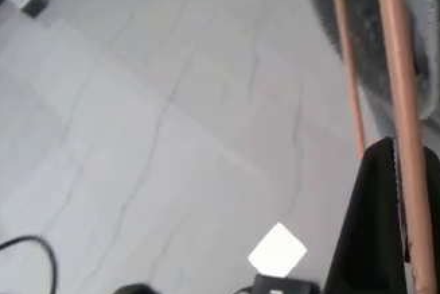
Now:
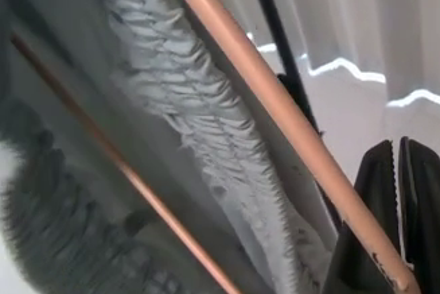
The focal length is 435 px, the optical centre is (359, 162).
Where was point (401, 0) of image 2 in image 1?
out of view
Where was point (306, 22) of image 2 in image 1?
out of view
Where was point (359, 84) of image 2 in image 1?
out of view
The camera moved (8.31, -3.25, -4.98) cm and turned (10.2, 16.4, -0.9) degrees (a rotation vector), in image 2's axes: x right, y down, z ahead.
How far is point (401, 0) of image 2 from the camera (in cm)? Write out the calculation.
Same point in image 1: out of view, so can't triangulate
Depth by eye ~ 132.1 cm
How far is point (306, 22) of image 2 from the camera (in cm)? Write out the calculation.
Same point in image 1: out of view, so can't triangulate
Depth by eye ~ 166.5 cm
